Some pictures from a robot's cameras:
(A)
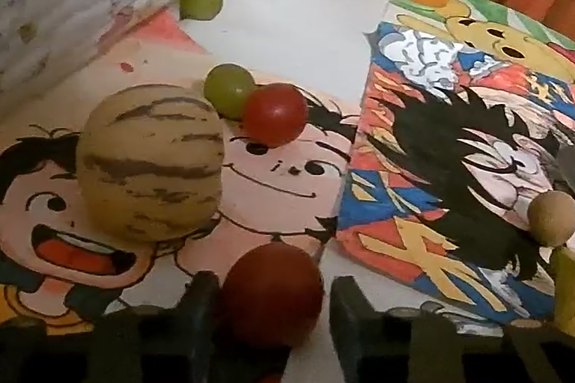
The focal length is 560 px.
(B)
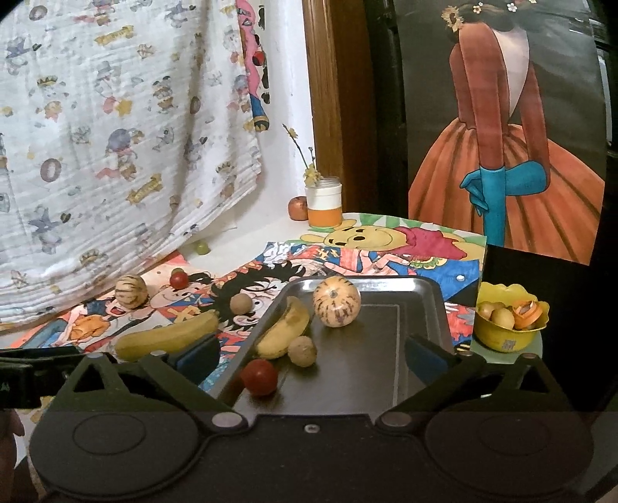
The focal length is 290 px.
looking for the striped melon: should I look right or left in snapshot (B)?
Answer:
left
